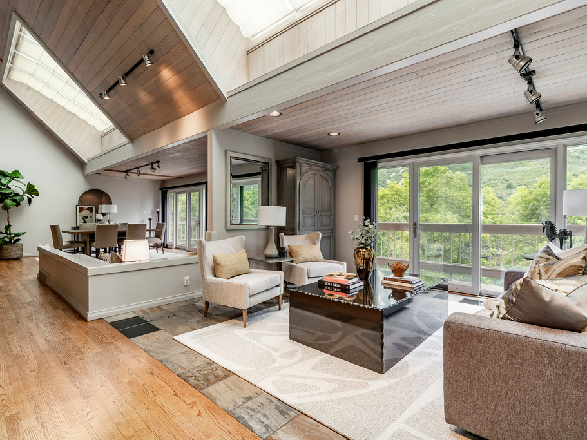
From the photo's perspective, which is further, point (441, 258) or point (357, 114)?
point (441, 258)

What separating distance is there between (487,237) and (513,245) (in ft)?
1.04

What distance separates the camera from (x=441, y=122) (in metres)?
4.18

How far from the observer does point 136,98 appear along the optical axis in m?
4.80

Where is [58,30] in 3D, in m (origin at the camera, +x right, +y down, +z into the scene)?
(-3.16, -2.55, 4.21)

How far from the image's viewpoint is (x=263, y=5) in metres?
3.55

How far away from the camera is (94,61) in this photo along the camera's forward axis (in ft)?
14.6

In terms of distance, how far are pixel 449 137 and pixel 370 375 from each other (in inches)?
143

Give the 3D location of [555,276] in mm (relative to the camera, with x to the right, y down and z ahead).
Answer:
(1735, 371, 2069)

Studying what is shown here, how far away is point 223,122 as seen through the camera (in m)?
4.03

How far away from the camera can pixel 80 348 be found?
8.55 feet

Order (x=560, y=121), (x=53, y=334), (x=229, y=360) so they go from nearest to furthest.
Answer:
1. (x=229, y=360)
2. (x=53, y=334)
3. (x=560, y=121)

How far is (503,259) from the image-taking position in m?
4.25

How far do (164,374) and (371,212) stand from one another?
3.97 metres

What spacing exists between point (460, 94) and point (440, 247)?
2318 mm

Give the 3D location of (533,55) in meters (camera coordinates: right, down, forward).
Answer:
(1.89, -1.29, 2.46)

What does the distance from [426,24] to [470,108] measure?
6.14 feet

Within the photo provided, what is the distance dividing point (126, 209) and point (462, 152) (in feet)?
31.4

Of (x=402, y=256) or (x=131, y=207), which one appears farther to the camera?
(x=131, y=207)

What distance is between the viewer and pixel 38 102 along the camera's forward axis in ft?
24.4

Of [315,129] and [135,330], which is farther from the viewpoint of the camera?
[315,129]

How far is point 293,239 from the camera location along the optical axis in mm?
4715

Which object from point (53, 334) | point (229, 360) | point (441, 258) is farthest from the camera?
point (441, 258)
